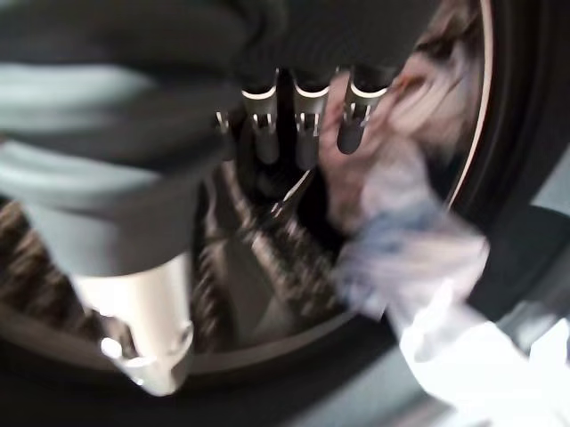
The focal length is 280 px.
Distance of pixel (255, 107) relative to pixel (185, 334)? [centimetres] Round it. Straight-line distance, pixel (185, 334) to pixel (255, 107): 10 cm.
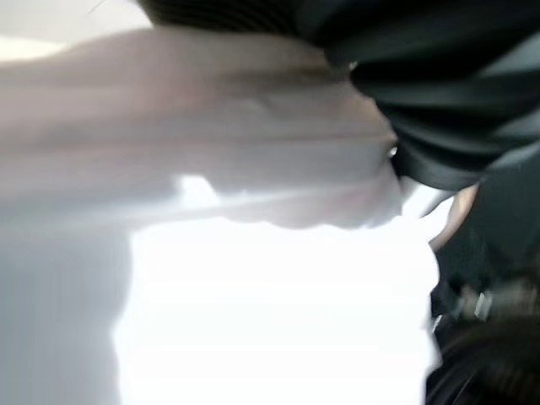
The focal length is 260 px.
Distance of pixel (63, 185) relative to pixel (10, 122)? [centimetres] Round it. Straight-line distance, pixel (10, 122) to pixel (63, 185): 3 cm.
